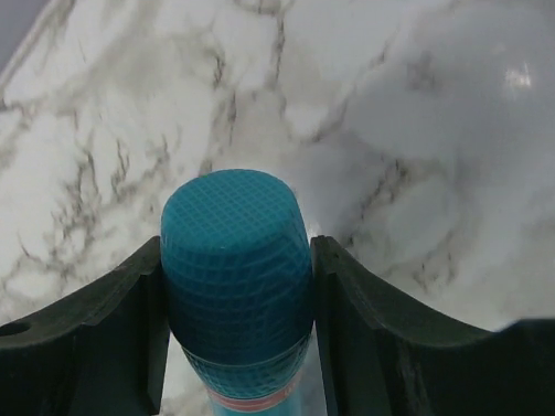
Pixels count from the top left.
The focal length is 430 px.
The range from the camera to point (341, 330) is 92 millimetres.
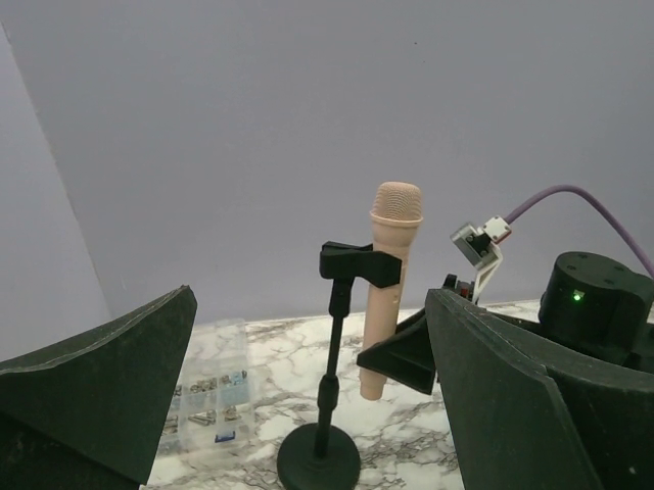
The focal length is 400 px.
The range from the camera to point (155, 54) is 575 millimetres.
